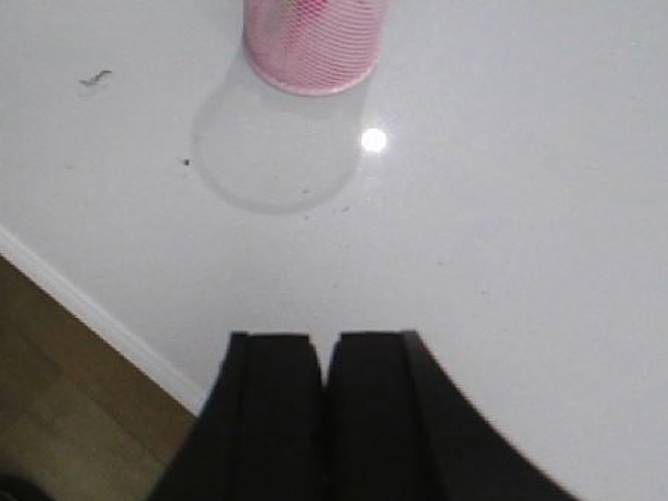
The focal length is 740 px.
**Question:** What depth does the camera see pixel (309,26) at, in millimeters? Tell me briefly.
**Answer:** The z-distance from the camera to pixel (309,26) is 362 mm.

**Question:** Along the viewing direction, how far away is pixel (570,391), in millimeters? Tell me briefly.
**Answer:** Seen from the camera, pixel (570,391) lies at a depth of 361 mm.

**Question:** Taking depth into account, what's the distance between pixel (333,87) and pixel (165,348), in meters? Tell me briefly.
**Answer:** The straight-line distance between pixel (333,87) and pixel (165,348) is 0.168 m.

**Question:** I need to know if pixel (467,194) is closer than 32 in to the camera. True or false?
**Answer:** true

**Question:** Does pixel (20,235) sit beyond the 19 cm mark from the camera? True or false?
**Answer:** true

